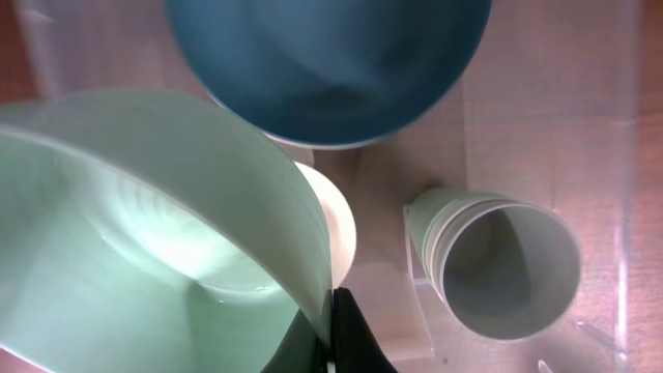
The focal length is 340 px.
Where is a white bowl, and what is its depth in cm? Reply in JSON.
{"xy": [340, 224], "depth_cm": 23.2}
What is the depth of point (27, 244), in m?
0.112
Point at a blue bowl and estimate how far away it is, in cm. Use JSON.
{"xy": [332, 62], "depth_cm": 25.5}
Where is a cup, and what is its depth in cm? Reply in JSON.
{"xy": [509, 270], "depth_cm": 22.6}
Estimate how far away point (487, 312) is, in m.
0.205
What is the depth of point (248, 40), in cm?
24.5
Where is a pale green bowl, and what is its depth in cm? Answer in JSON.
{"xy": [136, 238], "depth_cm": 13.6}
